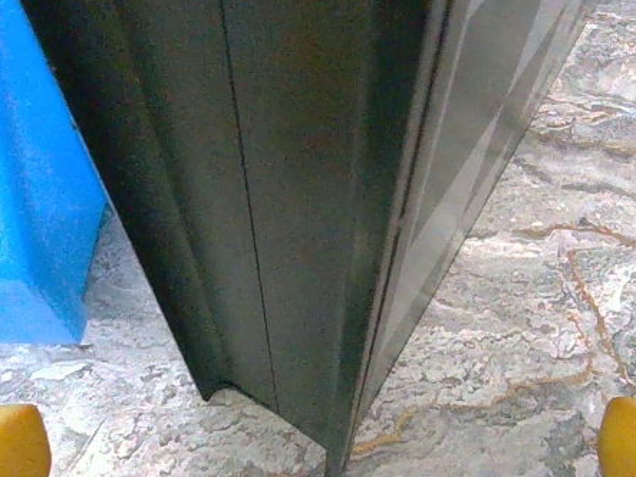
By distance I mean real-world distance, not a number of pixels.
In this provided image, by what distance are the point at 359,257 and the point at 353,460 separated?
0.092 m

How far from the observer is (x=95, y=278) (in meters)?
0.173

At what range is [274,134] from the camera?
6.0 cm

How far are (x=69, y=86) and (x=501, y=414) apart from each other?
133 millimetres

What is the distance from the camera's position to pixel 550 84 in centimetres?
20.9

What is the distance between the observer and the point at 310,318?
0.298ft

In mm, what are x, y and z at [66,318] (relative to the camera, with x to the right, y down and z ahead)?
(-58, 18, 129)

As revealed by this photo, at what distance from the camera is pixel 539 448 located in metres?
0.146

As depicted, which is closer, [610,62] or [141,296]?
[141,296]

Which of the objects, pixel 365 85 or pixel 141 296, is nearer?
pixel 365 85

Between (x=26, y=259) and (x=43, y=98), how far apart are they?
0.112 ft

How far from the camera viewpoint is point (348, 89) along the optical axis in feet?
0.165

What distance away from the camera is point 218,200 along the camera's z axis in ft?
0.250

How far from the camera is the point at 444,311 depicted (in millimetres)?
168

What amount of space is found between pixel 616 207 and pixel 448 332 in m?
0.079

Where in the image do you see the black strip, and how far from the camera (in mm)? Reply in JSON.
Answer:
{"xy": [290, 131], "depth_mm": 59}

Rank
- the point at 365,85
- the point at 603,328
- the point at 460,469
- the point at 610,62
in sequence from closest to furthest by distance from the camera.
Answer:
the point at 365,85 → the point at 460,469 → the point at 603,328 → the point at 610,62

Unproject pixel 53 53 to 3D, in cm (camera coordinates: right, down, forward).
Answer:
(-2.9, -2.0, 6.1)
